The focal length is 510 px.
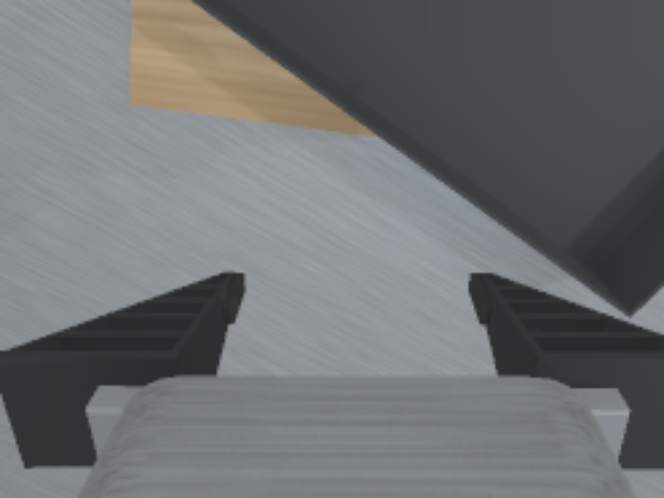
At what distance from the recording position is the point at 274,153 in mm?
256

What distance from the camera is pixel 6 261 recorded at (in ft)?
0.95

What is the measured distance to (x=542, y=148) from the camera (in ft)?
0.80

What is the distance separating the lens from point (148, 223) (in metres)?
0.28

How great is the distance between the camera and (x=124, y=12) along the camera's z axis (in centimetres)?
22.5

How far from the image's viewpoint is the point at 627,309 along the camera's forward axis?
24.6 centimetres

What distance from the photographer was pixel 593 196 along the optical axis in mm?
257

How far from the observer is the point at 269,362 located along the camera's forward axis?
31.7cm

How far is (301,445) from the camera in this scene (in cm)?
7.9
